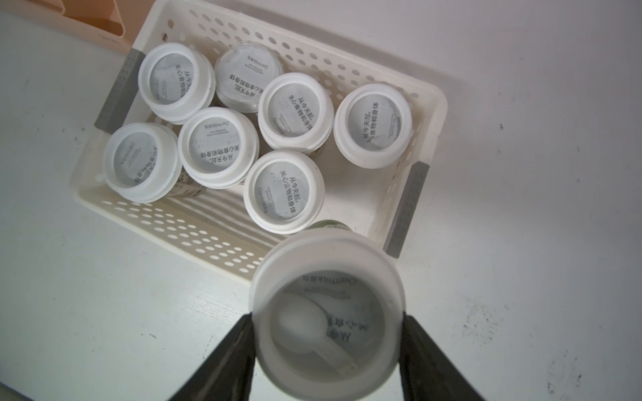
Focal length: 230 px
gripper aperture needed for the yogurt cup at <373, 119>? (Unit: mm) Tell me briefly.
Around 69 mm, I'd say.
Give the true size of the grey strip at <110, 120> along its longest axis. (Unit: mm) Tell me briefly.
It measures roughly 79 mm.
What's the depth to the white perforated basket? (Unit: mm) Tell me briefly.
The camera is 272 mm from the white perforated basket.
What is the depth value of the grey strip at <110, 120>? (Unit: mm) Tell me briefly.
It's roughly 211 mm from the lens.
